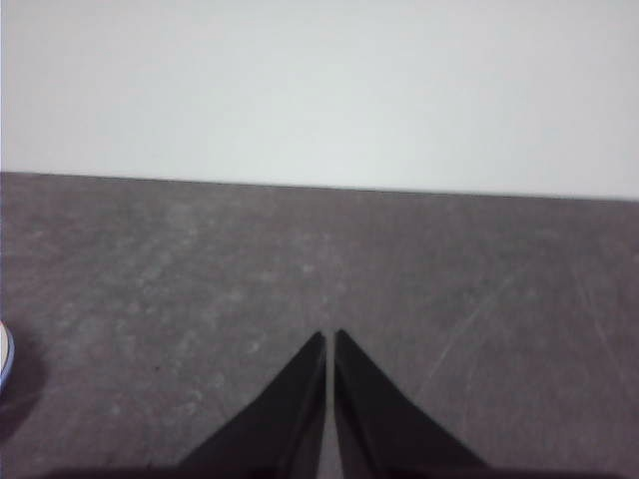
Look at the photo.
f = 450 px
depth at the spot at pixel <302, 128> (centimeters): 68.7
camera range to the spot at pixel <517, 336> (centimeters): 38.9
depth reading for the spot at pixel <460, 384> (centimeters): 33.4
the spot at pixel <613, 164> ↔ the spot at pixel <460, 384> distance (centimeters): 53.5
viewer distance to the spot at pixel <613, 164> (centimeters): 68.7
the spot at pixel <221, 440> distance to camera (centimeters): 7.3
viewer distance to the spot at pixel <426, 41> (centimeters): 62.7
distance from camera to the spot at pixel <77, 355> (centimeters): 34.8
